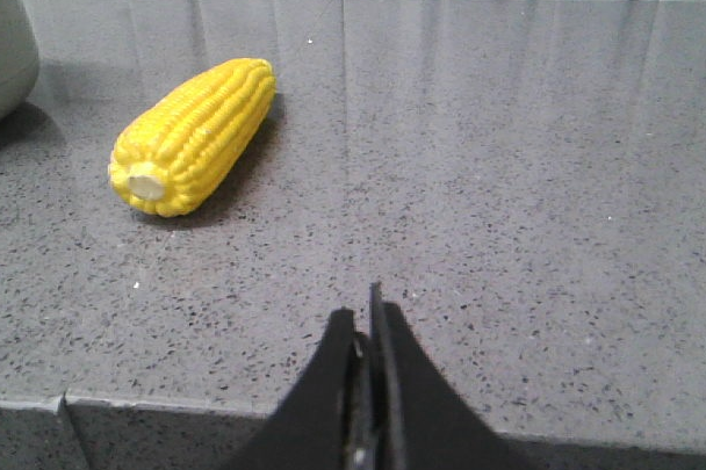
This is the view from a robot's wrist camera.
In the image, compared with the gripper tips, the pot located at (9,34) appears higher.
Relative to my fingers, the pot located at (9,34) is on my left.
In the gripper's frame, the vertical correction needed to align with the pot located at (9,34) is 1.5 inches up.
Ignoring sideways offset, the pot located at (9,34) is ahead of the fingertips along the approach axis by 10.5 inches.
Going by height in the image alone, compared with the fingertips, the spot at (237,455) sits lower.
